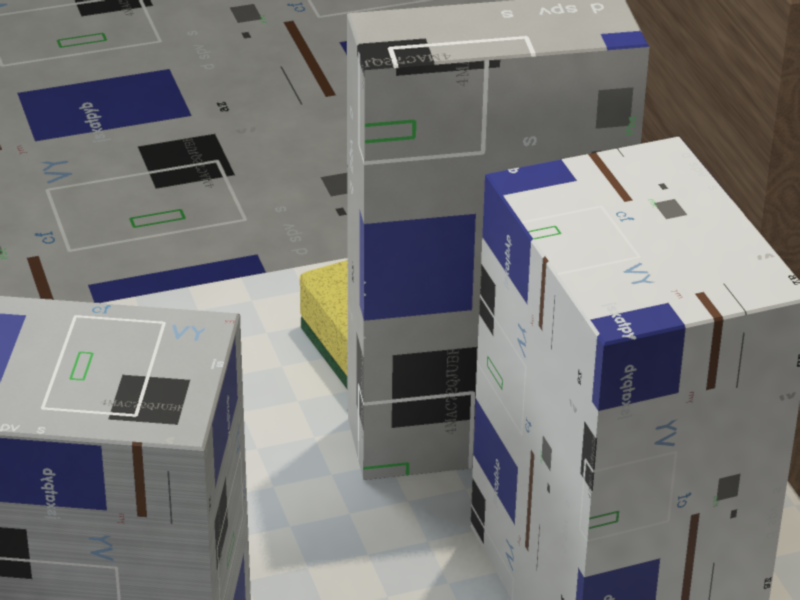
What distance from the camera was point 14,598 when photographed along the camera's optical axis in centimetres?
66.7

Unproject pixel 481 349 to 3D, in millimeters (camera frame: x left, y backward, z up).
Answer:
(-28, -786, -17)

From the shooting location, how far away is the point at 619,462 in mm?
707

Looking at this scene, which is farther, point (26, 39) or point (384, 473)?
point (26, 39)

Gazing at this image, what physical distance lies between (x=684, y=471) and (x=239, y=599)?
0.14m

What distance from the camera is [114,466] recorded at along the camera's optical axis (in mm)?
632

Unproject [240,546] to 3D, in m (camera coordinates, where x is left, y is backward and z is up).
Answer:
(0.050, -0.711, -0.077)

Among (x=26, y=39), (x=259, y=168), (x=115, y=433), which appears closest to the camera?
(x=115, y=433)

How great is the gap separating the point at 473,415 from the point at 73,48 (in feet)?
6.30

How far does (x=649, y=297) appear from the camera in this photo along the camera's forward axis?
0.69 m

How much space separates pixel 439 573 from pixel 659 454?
5.45 inches

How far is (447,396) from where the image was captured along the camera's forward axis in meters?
0.84

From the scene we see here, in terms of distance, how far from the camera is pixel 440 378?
0.84m

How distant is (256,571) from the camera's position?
82.1cm

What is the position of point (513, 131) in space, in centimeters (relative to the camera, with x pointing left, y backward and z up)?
(-3.8, -77.7, 5.7)

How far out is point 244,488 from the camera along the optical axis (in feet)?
2.33

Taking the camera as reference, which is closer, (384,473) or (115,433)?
(115,433)

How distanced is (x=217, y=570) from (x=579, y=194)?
0.17 metres

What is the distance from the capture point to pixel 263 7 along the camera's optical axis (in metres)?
2.78

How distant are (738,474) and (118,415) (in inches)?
8.24

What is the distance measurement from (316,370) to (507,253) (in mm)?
190

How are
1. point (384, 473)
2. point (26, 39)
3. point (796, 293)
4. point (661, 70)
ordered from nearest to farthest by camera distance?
point (796, 293)
point (384, 473)
point (661, 70)
point (26, 39)

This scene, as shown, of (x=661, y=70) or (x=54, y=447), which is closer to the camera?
(x=54, y=447)
